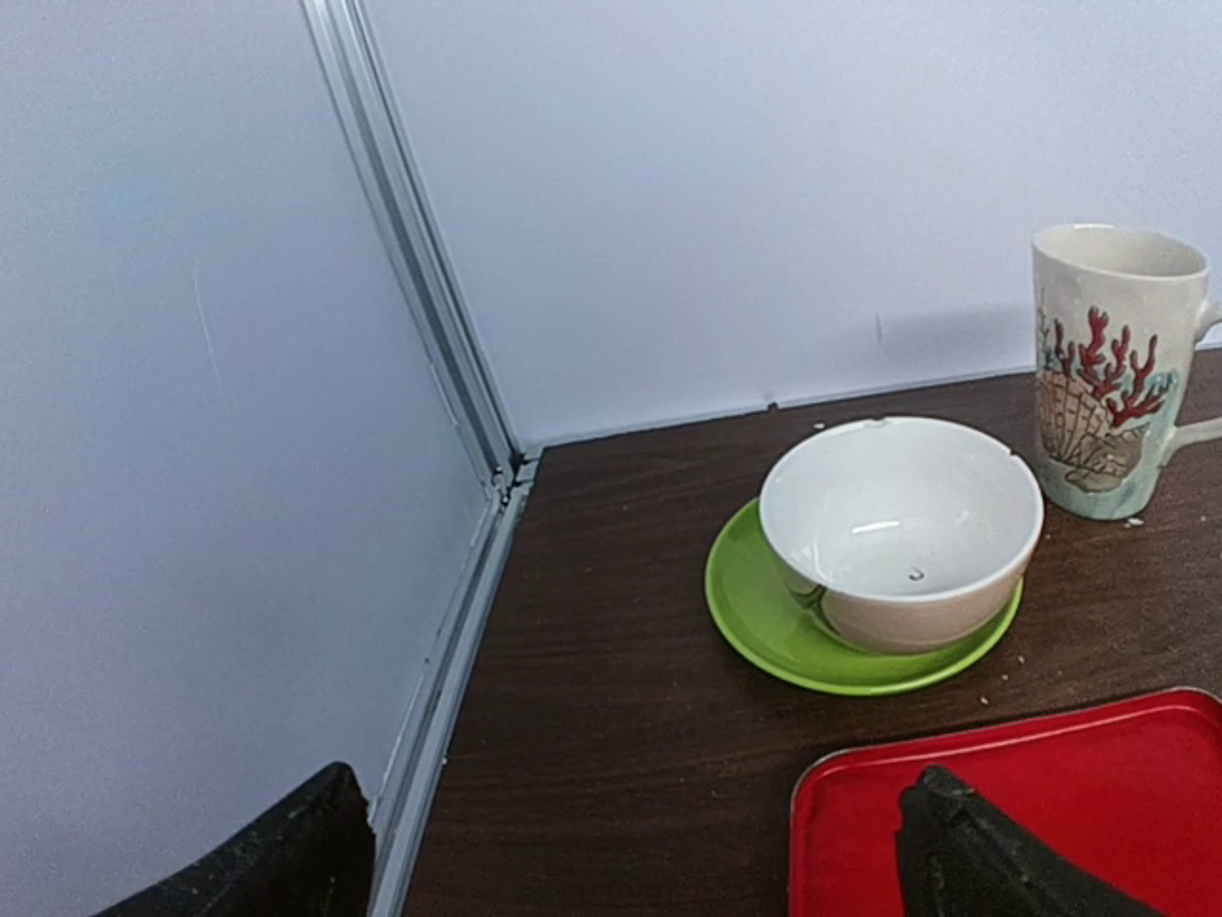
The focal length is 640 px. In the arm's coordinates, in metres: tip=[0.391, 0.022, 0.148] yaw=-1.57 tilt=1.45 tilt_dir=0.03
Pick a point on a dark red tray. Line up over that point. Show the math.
Dark red tray: at (1114, 784)
Spot straight below the gripper: below the image
Gap right in the image ≈ 0.153 m
Gap up in the image ≈ 0.038 m
Image right, in the arm's axes = (cos(yaw), sin(yaw)) = (cos(-1.57), sin(-1.57)) = (0.001, -1.000)
Image up, in the arm's axes = (-sin(yaw), cos(yaw)) = (1.000, 0.001)
Move = gap right × image right + gap up × image up = 0.153 × (0.001, -1.000) + 0.038 × (1.000, 0.001) = (0.038, -0.153) m
Goal = tip + move = (0.391, 0.022) + (0.038, -0.153) = (0.429, -0.131) m
Distance to move = √(0.038² + (-0.153)²) = 0.158 m
Lined up to begin with (within 0.02 m)? 0.158 ≥ 0.02, so no
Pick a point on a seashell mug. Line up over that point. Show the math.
Seashell mug: at (1121, 319)
Spot straight below the gripper: below the image
Gap right in the image ≈ 0.214 m
Gap up in the image ≈ 0.170 m
Image right, in the arm's axes = (cos(yaw), sin(yaw)) = (cos(-1.57), sin(-1.57)) = (0.001, -1.000)
Image up, in the arm's axes = (-sin(yaw), cos(yaw)) = (1.000, 0.001)
Move = gap right × image right + gap up × image up = 0.214 × (0.001, -1.000) + 0.170 × (1.000, 0.001) = (0.170, -0.214) m
Goal = tip + move = (0.391, 0.022) + (0.170, -0.214) = (0.561, -0.192) m
Distance to move = √(0.170² + (-0.214)²) = 0.273 m
Lined up to begin with (within 0.02 m)? 0.273 ≥ 0.02, so no
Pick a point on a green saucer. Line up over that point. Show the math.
Green saucer: at (766, 625)
Spot straight below the gripper: below the image
Gap right in the image ≈ 0.032 m
Gap up in the image ≈ 0.152 m
Image right, in the arm's axes = (cos(yaw), sin(yaw)) = (cos(-1.57), sin(-1.57)) = (0.001, -1.000)
Image up, in the arm's axes = (-sin(yaw), cos(yaw)) = (1.000, 0.001)
Move = gap right × image right + gap up × image up = 0.032 × (0.001, -1.000) + 0.152 × (1.000, 0.001) = (0.152, -0.032) m
Goal = tip + move = (0.391, 0.022) + (0.152, -0.032) = (0.543, -0.010) m
Distance to move = √(0.152² + (-0.032)²) = 0.155 m
Lined up to begin with (within 0.02 m)? 0.155 ≥ 0.02, so no
